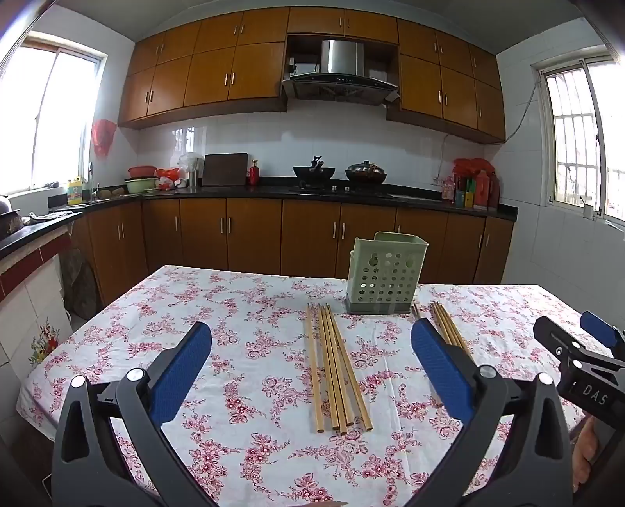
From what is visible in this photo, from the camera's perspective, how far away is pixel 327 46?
137.2 cm

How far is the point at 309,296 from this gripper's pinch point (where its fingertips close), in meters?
0.352

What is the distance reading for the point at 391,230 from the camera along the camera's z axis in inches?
61.10

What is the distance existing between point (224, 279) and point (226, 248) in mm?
1153

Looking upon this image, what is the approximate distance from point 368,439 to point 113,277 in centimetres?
174.0

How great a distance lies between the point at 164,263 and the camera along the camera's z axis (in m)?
1.637

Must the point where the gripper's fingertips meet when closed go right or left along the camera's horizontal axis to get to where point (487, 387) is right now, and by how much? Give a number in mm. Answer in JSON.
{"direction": "right", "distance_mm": 58}

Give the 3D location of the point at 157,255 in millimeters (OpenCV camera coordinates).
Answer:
(-1212, 15, 1620)

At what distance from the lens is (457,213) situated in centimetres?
150.5

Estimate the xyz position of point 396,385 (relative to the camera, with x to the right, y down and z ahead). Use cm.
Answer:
(10.6, 16.6, 25.5)

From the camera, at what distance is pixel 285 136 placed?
189.6 centimetres

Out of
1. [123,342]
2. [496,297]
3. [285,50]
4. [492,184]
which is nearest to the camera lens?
[123,342]

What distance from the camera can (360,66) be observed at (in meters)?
1.433

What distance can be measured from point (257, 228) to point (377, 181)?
93.0 cm

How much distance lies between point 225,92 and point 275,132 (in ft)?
1.911

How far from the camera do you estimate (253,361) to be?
0.290 meters

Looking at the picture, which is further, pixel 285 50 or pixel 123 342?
pixel 285 50

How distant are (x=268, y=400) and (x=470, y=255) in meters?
1.884

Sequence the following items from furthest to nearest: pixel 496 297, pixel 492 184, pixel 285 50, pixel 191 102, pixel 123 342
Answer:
1. pixel 492 184
2. pixel 191 102
3. pixel 285 50
4. pixel 496 297
5. pixel 123 342

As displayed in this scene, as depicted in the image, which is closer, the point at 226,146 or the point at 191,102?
the point at 191,102

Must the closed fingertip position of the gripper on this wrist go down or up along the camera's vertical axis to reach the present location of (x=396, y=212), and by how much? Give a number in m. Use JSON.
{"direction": "up", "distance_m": 0.305}

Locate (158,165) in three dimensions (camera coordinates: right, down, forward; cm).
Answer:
(-154.4, -88.5, 195.4)

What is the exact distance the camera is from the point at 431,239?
1.566 metres

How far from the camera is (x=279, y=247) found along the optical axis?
1594 millimetres

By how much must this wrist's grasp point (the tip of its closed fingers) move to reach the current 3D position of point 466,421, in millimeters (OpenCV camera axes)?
(51, 20, -79)

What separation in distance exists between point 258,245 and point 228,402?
4.638 ft
